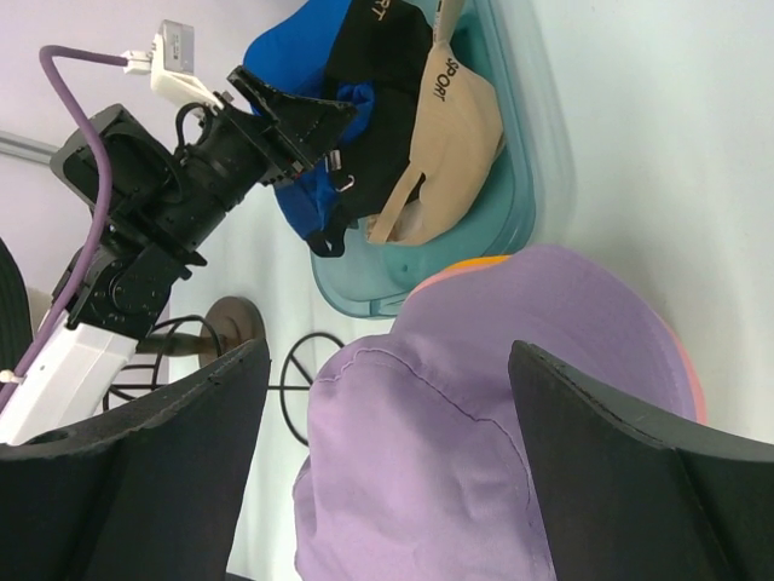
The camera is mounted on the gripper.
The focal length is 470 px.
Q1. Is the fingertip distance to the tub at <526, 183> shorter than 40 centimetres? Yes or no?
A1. Yes

